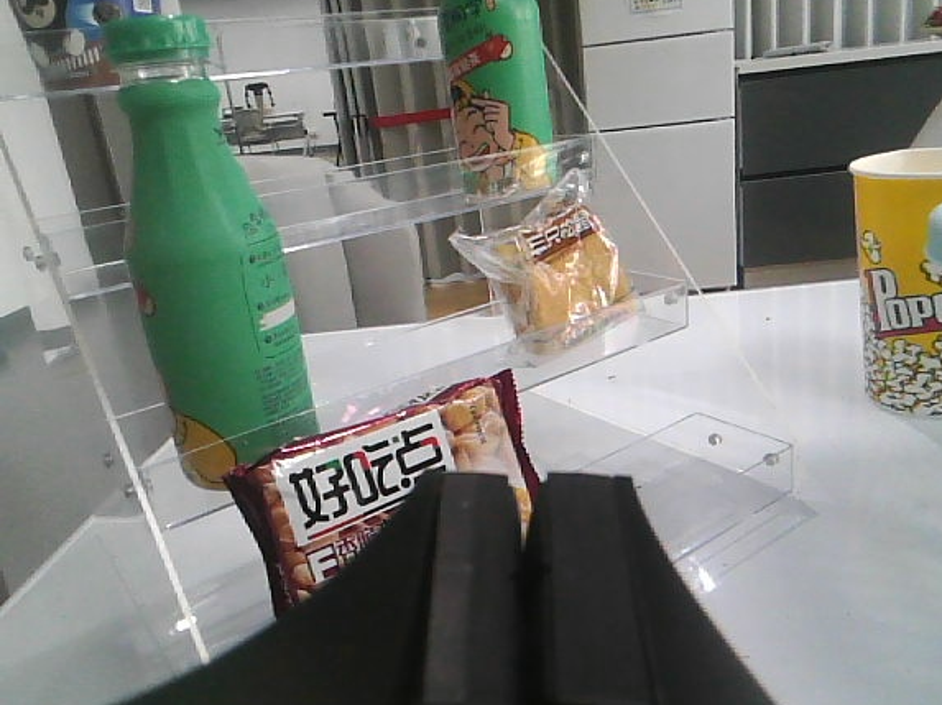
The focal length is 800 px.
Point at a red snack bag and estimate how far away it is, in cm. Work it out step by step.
Location: (316, 498)
Opposite edges: (255, 538), (521, 445)
Size in pixels = √((521 - 255)² + (538 - 445)²) = 282 px
Physical size ≈ 13.1 cm
Depth = focal length × physical size / size in pixels = 800 × 13.1 / 282 = 37.2 cm
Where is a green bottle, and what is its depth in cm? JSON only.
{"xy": [203, 244], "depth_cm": 33.9}
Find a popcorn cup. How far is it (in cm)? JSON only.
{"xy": [918, 313], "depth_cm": 55.5}
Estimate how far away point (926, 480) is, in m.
0.505
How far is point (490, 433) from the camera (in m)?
0.392
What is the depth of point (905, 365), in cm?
57.6
